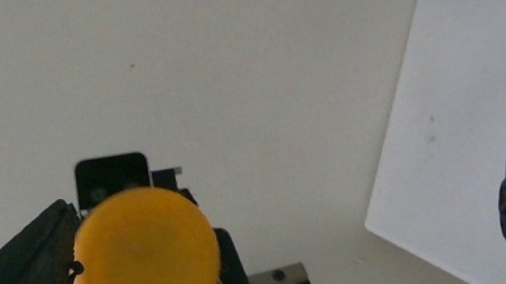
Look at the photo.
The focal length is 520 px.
Query: Check the distance from my fingertips to the yellow cap. (Unit: centimetres) Tell me briefly.
Result: Estimated at 4.2 cm.
